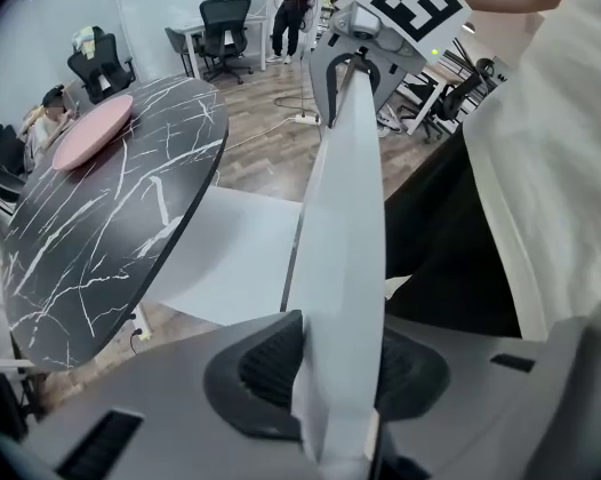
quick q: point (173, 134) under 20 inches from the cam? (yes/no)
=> yes
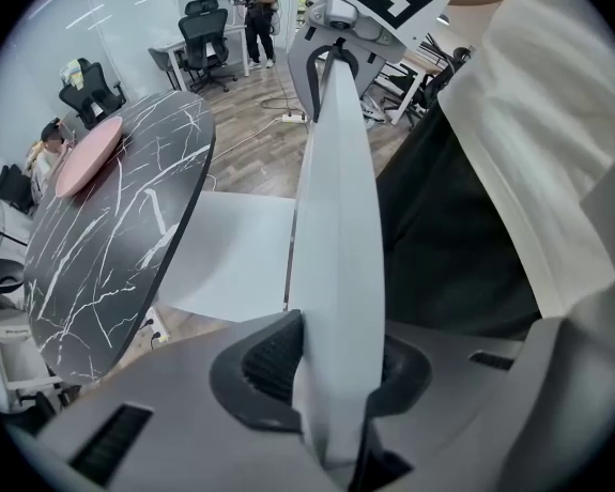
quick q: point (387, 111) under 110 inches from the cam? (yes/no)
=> yes
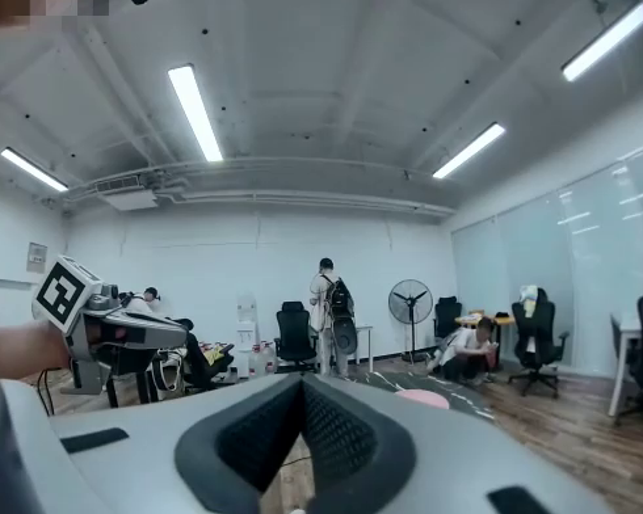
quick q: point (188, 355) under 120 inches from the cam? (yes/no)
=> yes
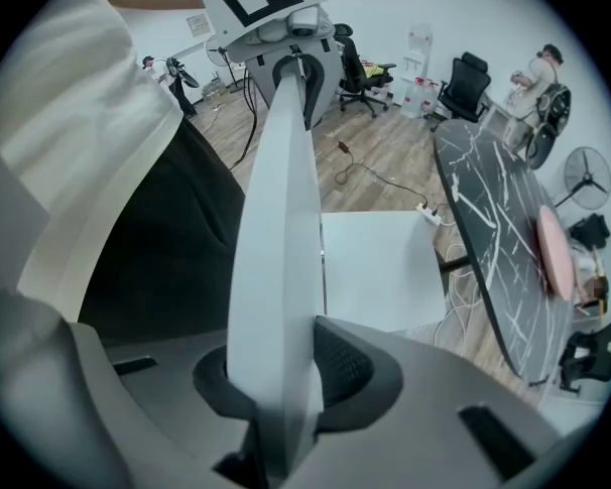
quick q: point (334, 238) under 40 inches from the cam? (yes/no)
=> yes
